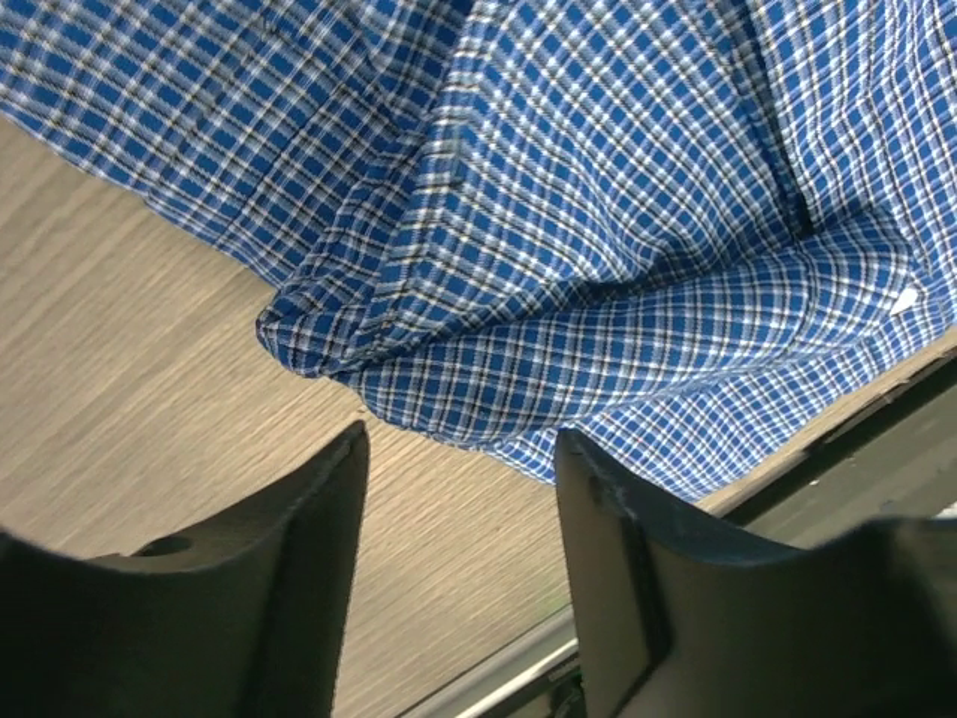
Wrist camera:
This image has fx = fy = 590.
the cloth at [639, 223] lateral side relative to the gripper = Right
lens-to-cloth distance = 6.3 inches
